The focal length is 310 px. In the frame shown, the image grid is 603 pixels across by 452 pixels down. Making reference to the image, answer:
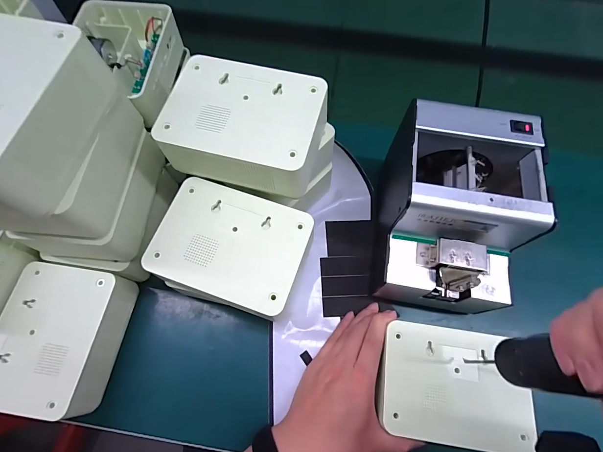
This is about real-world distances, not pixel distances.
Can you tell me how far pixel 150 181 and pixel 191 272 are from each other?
13.5 cm

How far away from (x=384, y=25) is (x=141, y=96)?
584mm

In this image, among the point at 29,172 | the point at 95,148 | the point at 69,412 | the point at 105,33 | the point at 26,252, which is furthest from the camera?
the point at 105,33

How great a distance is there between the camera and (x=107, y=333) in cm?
32.8

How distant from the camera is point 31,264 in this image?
332 millimetres

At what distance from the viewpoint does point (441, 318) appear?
14.74 inches

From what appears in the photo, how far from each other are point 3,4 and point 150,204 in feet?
0.760

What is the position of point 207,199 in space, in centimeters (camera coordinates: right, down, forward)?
(-9.2, -2.6, 30.7)

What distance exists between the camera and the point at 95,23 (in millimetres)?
362

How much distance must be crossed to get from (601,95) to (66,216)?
30.35 inches

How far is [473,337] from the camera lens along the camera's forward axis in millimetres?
309

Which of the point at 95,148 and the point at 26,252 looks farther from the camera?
the point at 26,252

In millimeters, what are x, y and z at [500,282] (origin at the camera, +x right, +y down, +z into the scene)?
(198, 57, 310)

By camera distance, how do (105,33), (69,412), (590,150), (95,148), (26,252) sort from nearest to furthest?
(95,148) < (69,412) < (26,252) < (105,33) < (590,150)

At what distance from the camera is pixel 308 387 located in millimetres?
315

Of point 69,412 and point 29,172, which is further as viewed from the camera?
point 69,412

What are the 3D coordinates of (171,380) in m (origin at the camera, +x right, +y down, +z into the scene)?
(-0.146, 0.173, 0.349)

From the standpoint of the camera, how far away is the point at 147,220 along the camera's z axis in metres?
0.352

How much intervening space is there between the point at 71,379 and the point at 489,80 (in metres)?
0.707

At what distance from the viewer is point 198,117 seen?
0.276 m

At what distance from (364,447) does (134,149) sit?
361mm

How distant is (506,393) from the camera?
0.291 meters

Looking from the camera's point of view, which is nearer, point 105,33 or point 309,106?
point 309,106
